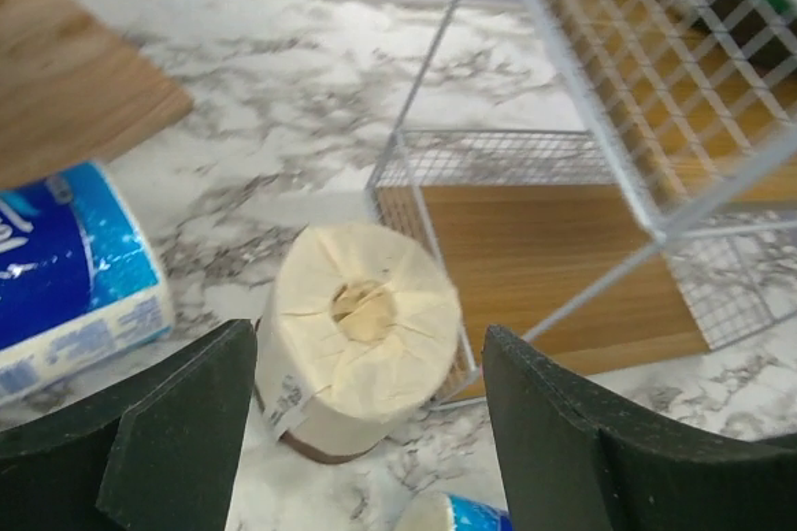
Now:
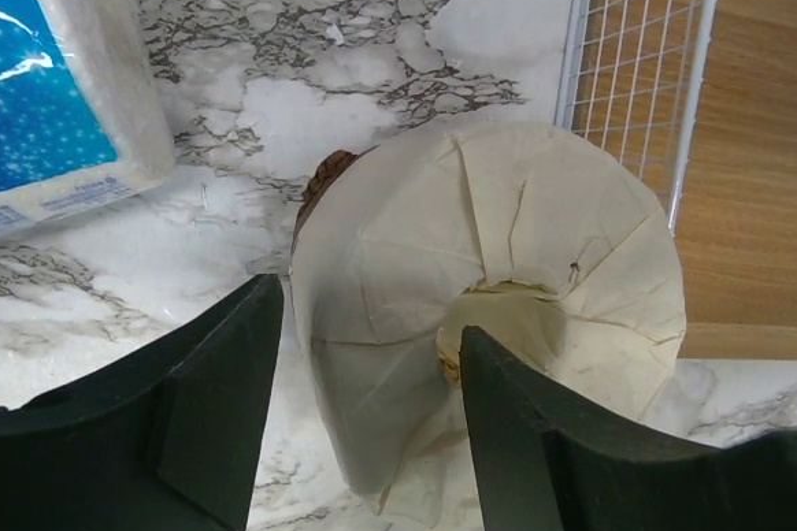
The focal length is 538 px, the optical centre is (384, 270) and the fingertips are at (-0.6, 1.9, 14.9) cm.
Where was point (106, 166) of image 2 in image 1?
[152, 288]
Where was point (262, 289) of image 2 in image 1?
[232, 333]
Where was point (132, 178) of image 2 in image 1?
[162, 304]
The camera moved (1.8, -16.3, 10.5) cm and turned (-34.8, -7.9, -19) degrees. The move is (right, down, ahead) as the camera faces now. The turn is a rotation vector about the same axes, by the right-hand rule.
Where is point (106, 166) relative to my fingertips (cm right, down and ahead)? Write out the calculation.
Same point in image 1: (152, 288)
Lens distortion: small
With the camera's turn undone = (152, 288) rotated by (34.8, 7.9, 19) degrees = (263, -149)
Shift in y = -149 − 166 = -315 px
Pixels from centre = -149 − 270 = -419 px
Depth = (focal length × move down − pixels from centre × move ahead) / shift = (538 × (-16.3) − (-419) × 10.5) / (-315) = (-8769.4 − (-4399.5)) / (-315) = -4369.9 / (-315) = 13.9 cm
Right of the camera = (x − centre x) × depth / focal length = (106 − 384) × 13.9 / 538 = -7.2 cm
Down from the camera = (y − centre y) × depth / focal length = (166 − 270) × 13.9 / 538 = -2.7 cm
From the fingertips = (right, down, depth) − fingertips = (-7.2, -2.7, 13.9) − (-0.6, 1.9, 14.9) = (-6.6, -4.6, -1.0) cm
Between the fingers? no
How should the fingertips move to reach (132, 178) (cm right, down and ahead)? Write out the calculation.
Same point in image 1: (162, 304)
Lens distortion: small
With the camera's turn undone = (162, 304) rotated by (34.8, 7.9, 19) degrees = (271, -123)
Shift in y = -123 − 178 = -301 px
Pixels from centre = -123 − 270 = -393 px
Depth = (focal length × move down − pixels from centre × move ahead) / shift = (538 × (-16.3) − (-393) × 10.5) / (-301) = (-8769.4 − (-4126.5)) / (-301) = -4642.9 / (-301) = 15.4 cm
Right of the camera = (x − centre x) × depth / focal length = (132 − 384) × 15.4 / 538 = -7.2 cm
Down from the camera = (y − centre y) × depth / focal length = (178 − 270) × 15.4 / 538 = -2.6 cm
From the fingertips = (right, down, depth) − fingertips = (-7.2, -2.6, 15.4) − (-0.6, 1.9, 14.9) = (-6.6, -4.5, 0.5) cm
Between the fingers? no
